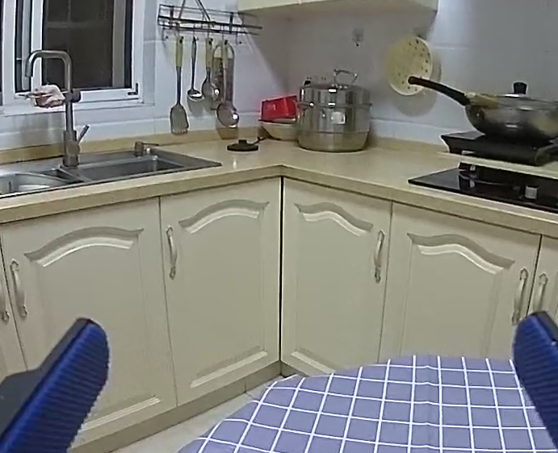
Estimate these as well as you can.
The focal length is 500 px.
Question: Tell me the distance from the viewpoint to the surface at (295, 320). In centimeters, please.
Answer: 163.5 cm.

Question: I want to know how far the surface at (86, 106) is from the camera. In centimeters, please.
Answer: 167.5 cm.

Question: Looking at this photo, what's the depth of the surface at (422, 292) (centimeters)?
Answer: 124.8 cm.

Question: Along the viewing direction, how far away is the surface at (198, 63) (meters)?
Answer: 1.914 m.

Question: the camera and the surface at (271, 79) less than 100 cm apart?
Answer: No.

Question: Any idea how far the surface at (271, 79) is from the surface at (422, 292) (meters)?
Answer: 1.306 m.

